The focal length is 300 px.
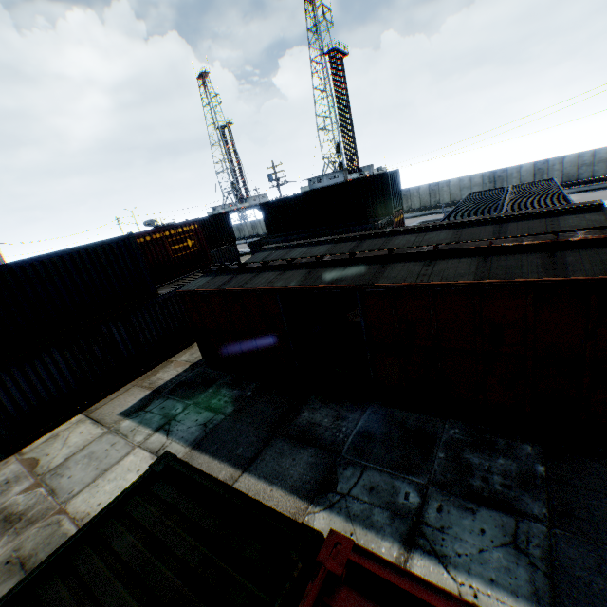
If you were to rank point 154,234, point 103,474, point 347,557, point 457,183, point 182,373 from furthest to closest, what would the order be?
point 457,183, point 154,234, point 182,373, point 103,474, point 347,557

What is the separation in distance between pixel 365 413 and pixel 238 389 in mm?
4773

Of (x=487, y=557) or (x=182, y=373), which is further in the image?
(x=182, y=373)

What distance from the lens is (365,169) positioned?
58.3 m

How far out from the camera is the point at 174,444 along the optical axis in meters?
8.91

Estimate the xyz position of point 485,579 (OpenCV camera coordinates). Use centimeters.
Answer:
(271, 412, 454)

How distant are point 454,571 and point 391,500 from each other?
56.1 inches

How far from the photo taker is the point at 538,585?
4.34m

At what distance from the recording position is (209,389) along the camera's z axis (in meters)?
11.3

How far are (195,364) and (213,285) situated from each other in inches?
176

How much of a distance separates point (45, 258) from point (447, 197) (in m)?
41.7

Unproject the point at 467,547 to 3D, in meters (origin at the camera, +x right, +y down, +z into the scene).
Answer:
(2.67, 3.98, 4.95)

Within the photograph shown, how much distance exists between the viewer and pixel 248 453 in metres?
7.91

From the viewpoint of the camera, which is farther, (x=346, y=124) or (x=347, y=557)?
(x=346, y=124)

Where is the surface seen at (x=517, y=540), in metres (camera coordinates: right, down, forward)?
(3.44, 3.81, 4.89)

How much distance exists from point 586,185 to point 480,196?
68.3 feet

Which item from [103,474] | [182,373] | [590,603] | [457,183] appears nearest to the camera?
[590,603]

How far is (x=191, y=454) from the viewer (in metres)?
8.37

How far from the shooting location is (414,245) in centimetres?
988

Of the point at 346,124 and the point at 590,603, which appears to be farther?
the point at 346,124

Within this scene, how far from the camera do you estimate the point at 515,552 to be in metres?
4.75

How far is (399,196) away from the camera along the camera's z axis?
75.6ft

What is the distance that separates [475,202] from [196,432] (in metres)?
20.3
